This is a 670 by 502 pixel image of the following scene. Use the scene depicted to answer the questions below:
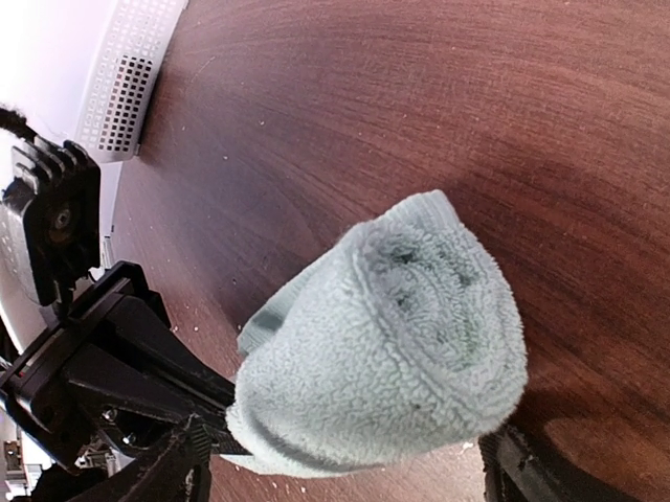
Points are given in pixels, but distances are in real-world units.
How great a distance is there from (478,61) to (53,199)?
5.77 inches

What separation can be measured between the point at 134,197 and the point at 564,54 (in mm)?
528

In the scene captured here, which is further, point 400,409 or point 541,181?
point 541,181

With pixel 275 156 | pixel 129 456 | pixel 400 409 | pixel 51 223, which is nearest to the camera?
pixel 400 409

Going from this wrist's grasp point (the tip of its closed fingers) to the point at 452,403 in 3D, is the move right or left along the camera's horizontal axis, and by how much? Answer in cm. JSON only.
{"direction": "right", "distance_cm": 2.0}

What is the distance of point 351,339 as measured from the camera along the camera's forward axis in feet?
0.23

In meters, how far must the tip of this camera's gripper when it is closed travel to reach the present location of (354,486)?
0.07

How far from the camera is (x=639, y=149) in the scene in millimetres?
70

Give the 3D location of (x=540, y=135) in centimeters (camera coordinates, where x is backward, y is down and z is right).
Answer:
(-9.2, -3.4, 6.0)

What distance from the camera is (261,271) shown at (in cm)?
19.1

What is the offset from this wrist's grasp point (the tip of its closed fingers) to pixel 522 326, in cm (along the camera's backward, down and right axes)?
(-0.1, -3.2, 5.2)

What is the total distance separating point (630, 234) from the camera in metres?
0.07

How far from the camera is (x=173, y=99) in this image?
36.0 cm

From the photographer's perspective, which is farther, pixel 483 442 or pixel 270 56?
pixel 270 56

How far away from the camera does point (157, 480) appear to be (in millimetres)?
62

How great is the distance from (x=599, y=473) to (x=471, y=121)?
0.389ft

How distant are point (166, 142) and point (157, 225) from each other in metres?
0.09

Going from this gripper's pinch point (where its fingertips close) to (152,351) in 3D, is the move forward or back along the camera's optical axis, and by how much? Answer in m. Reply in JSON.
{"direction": "forward", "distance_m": 0.032}

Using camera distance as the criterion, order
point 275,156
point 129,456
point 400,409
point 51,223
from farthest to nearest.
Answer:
point 275,156
point 129,456
point 51,223
point 400,409

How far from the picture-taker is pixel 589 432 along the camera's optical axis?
0.242 ft

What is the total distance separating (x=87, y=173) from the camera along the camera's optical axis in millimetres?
94

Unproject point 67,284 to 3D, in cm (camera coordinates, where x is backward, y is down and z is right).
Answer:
(-10.4, 1.3, -10.0)

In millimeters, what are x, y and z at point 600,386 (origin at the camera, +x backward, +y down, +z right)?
(-74, 38, 71)

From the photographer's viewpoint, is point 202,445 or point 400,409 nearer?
point 400,409

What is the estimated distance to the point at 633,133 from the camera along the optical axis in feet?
0.23

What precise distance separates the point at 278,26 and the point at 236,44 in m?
0.07

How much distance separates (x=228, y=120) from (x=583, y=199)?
22.9 centimetres
